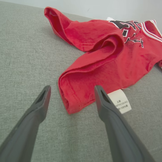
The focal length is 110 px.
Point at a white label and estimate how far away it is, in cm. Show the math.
Position in the image: (119, 101)
Endpoints: (114, 91), (127, 111)
Size in the image = √((127 - 114)² + (111 - 91)²) = 24 px
Real size ≈ 3.3 cm
Depth = focal length × real size / size in the image = 110 × 3.3 / 24 = 15.1 cm
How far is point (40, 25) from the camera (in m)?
0.222
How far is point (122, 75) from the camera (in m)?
0.180
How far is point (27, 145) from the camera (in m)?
0.061
